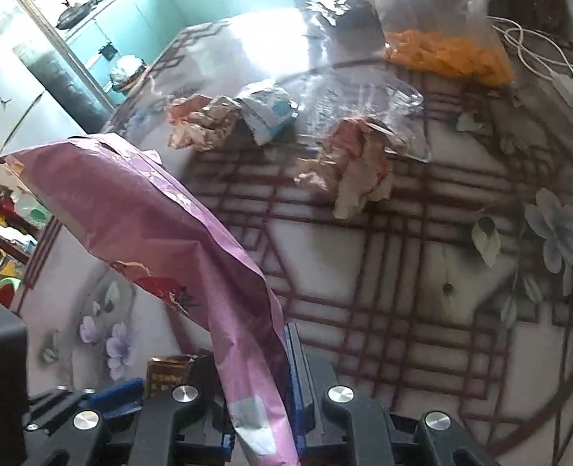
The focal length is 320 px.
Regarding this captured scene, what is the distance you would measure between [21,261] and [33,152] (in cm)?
86.9

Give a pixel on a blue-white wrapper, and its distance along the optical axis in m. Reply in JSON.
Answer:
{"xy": [267, 110], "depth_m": 0.317}

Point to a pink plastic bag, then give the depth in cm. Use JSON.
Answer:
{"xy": [135, 206], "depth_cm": 7.9}

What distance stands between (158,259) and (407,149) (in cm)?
25.8

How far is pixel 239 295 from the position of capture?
0.091 meters

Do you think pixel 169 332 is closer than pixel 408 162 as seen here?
Yes

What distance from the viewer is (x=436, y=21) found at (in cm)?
28.9

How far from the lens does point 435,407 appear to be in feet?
0.567

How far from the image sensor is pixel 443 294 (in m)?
0.209

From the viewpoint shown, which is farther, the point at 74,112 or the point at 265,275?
the point at 74,112

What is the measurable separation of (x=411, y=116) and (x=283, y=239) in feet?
0.612

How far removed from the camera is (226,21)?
0.540 meters

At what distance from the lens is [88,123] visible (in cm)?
170.3

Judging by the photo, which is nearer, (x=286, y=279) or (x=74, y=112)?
(x=286, y=279)

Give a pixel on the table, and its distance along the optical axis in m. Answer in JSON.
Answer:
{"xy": [416, 294], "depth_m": 0.214}

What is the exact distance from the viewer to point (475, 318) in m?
0.194

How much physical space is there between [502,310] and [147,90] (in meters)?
0.562

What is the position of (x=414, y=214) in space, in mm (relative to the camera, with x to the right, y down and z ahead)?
(103, -16, 245)

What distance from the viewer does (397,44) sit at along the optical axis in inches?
12.85

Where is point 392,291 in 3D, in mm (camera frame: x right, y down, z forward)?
(77, 41, 220)
